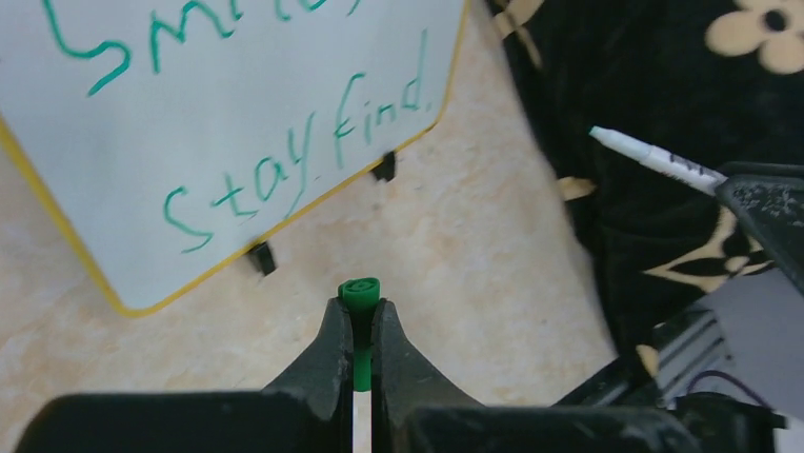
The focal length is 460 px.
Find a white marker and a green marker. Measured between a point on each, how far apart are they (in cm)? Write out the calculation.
White marker: pixel (657, 158), depth ~ 22.4 cm
Green marker: pixel (359, 290), depth ~ 13.9 cm
Offset in the image plane ~ 15.8 cm
Depth offset = 22.4 - 13.9 = 8.5 cm
Distance = sqrt(offset in the image plane**2 + depth offset**2) = sqrt(15.8**2 + 8.5**2) = 17.9 cm
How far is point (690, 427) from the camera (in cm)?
43.2
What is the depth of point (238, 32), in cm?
23.9
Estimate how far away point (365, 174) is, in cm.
44.8
